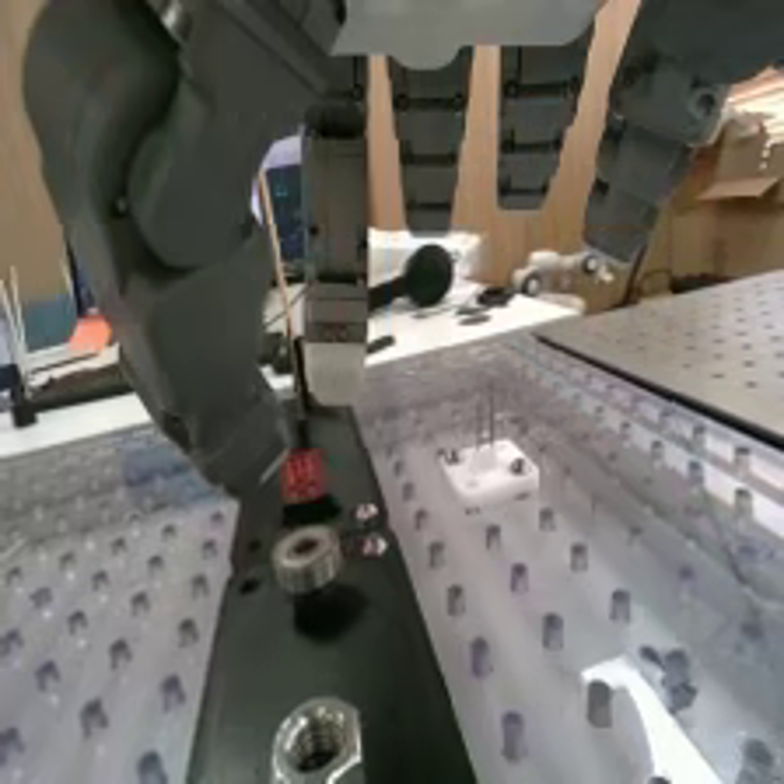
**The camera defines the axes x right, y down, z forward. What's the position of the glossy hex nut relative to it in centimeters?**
-1.7, 5.9, 10.5

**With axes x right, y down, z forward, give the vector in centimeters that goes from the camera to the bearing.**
-2.8, 4.4, 15.7

